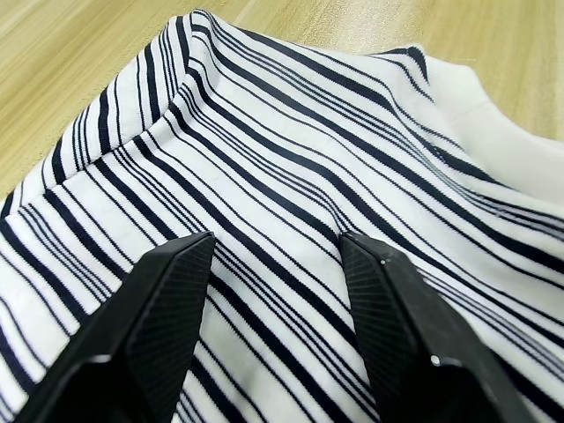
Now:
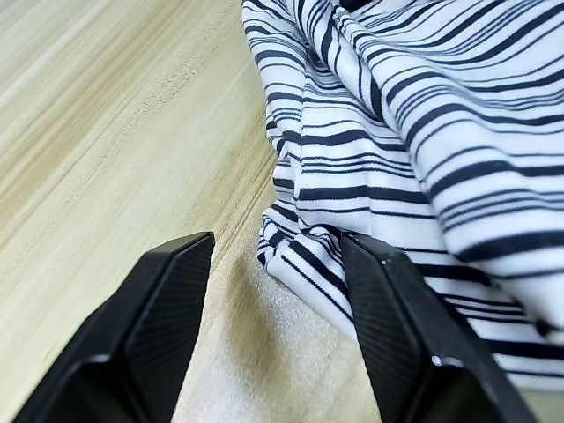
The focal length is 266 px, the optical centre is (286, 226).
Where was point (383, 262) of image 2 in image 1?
on the gripper
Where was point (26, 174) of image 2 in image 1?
out of view
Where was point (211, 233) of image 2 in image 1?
on the gripper
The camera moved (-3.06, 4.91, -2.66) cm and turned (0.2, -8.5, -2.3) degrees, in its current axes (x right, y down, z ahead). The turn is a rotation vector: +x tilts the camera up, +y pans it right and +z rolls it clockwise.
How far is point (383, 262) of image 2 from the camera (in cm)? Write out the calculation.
In image 1: it moves with the camera, so can't triangulate
Estimated depth ≈ 6.7 cm
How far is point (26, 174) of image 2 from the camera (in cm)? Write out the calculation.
In image 1: out of view, so can't triangulate
Estimated depth ≈ 16.5 cm
